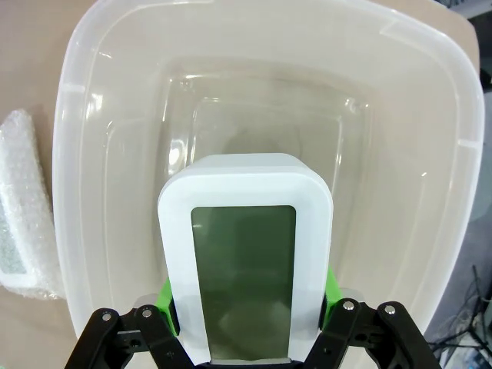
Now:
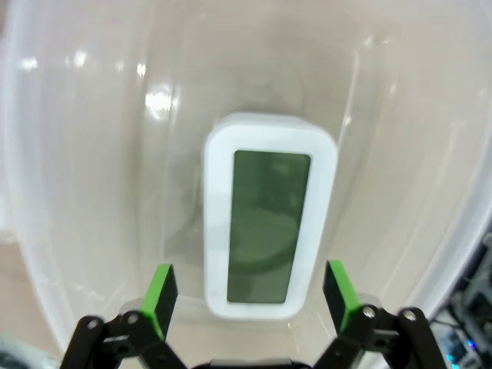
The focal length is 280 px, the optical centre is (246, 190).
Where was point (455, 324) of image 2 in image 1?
[478, 345]
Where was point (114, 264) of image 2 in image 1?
hidden
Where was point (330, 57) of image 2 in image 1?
[317, 127]
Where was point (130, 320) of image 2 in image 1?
on the gripper
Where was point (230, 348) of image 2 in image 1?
out of view
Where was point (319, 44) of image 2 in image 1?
[306, 118]
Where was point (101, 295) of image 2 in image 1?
hidden
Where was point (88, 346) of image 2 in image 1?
on the gripper
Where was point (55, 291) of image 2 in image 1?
hidden
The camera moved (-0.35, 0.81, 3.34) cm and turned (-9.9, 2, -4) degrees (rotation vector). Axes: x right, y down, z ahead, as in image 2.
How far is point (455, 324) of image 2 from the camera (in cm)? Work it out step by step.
Same point in image 1: (478, 345)
Lens distortion: too large to triangulate
Depth ≈ 130.6 cm
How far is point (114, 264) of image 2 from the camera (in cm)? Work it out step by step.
Same point in image 1: hidden, so can't triangulate
Depth ≈ 23.0 cm
